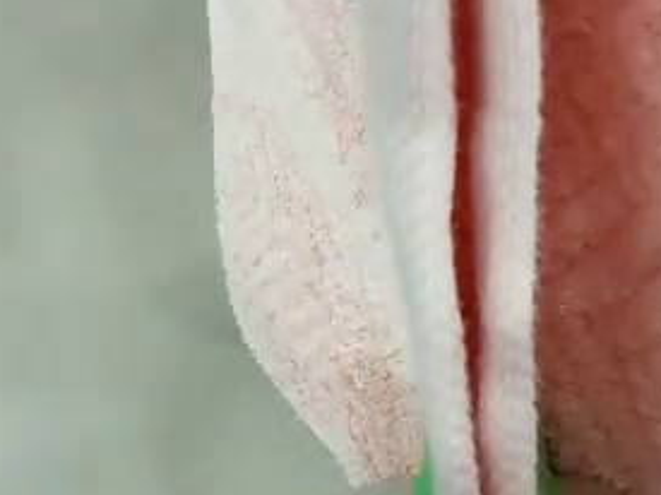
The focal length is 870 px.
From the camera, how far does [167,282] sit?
1.744ft

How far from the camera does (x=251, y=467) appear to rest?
23.52 inches

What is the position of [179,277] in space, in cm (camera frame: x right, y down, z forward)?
(-9.4, 1.9, 53.2)

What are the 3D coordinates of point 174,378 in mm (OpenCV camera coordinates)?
(-103, 85, 559)

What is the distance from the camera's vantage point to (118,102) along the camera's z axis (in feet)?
1.584

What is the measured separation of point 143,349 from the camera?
21.55 inches

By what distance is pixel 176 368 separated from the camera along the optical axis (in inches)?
21.91

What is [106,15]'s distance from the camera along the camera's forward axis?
46.3cm

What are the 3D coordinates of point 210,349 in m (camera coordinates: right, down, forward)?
(-0.078, 0.066, 0.555)

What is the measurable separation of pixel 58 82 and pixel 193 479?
287mm

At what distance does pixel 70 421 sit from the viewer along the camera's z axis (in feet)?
1.836

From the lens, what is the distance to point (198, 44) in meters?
0.477

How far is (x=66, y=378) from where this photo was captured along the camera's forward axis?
1.793 ft

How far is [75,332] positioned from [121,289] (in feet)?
0.142
